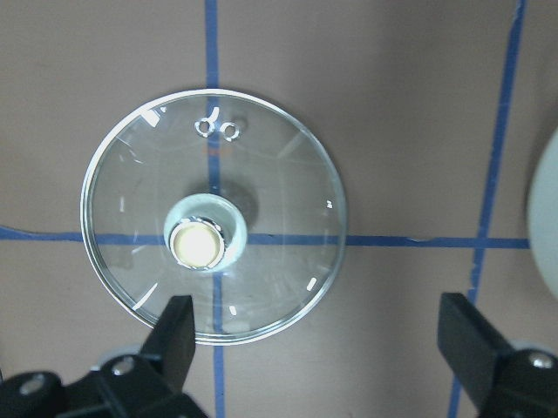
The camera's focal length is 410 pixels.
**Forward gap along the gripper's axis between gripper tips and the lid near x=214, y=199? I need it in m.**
0.178

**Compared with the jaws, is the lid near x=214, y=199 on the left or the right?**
left

